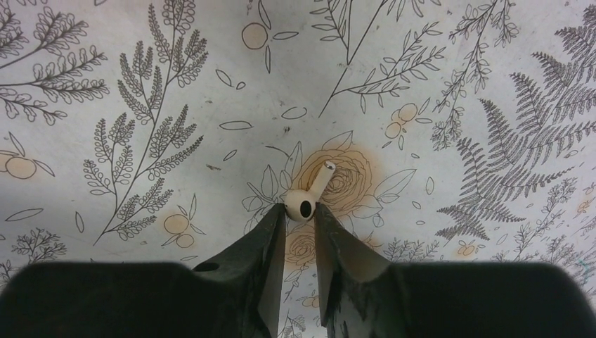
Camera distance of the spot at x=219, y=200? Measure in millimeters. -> 140 millimeters
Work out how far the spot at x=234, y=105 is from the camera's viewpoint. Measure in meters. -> 0.120 meters
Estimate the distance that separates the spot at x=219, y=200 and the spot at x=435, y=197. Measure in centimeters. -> 12.0 centimeters
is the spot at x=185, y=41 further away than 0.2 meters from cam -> No
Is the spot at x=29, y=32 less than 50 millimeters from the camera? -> No
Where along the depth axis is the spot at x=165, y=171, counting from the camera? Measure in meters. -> 0.127 meters
